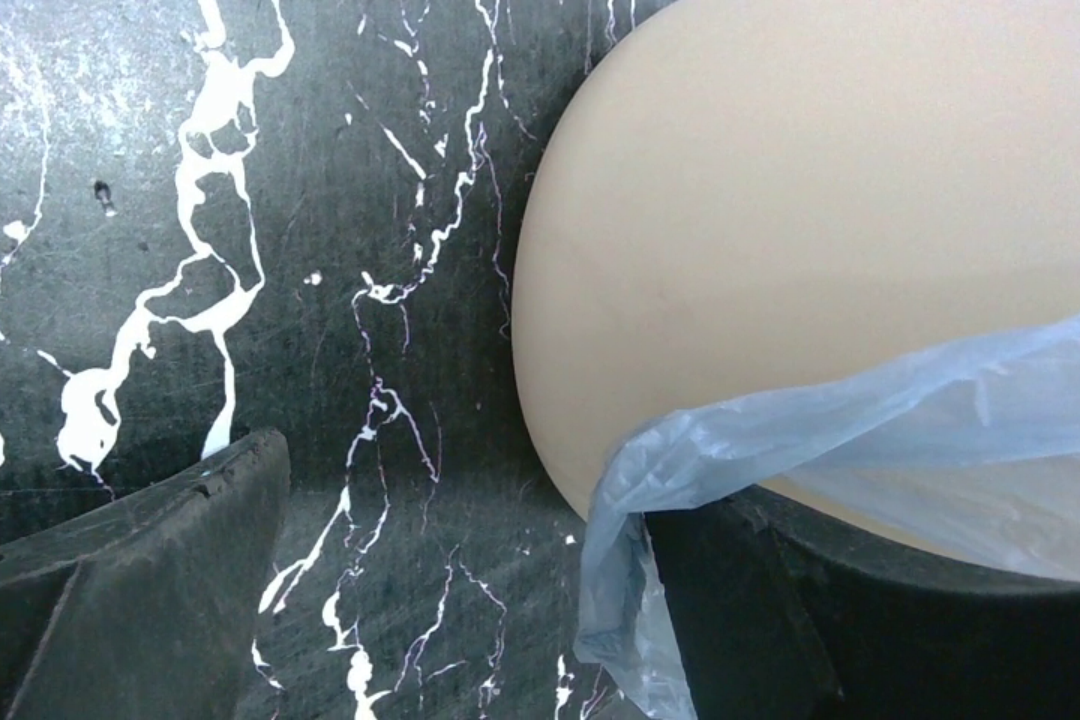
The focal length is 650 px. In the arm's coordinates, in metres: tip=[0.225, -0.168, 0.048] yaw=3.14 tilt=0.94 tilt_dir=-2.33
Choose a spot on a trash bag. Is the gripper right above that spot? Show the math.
Trash bag: at (1016, 423)
Spot straight below the gripper: (368, 407)
Offset right in the picture: about 0.037 m
Offset up in the picture: about 0.019 m, after correcting for the viewing angle (in raw pixels, the point is below the landing spot)
Picture right, in the arm's axes = (cos(yaw), sin(yaw)) = (cos(3.14), sin(3.14)) = (-1.000, 0.002)
Picture up, in the arm's axes = (-sin(yaw), cos(yaw)) = (-0.002, -1.000)
Move = offset right * picture right + offset up * picture up = 0.037 * (-1.000, 0.002) + 0.019 * (-0.002, -1.000) = (-0.037, -0.019) m
New position = tip + move = (0.225, -0.168) + (-0.037, -0.019) = (0.188, -0.187) m
Length of the move = sqrt((-0.037)^2 + (-0.019)^2) = 0.042 m
Lined up (within 0.02 m)? 0.042 >= 0.02, so no
